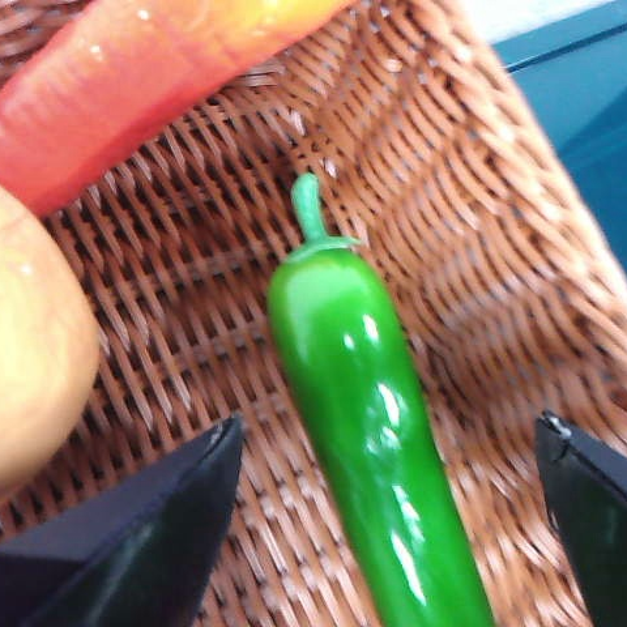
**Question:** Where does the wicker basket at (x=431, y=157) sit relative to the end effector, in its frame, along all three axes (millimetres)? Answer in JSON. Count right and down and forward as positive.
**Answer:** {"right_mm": 11, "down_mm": -56, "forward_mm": 47}

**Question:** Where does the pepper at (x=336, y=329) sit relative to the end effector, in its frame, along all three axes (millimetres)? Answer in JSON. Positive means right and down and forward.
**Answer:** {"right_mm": -13, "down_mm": -18, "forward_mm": 17}

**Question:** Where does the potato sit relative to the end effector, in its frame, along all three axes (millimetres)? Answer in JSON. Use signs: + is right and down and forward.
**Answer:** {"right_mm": -72, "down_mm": -23, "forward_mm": -5}

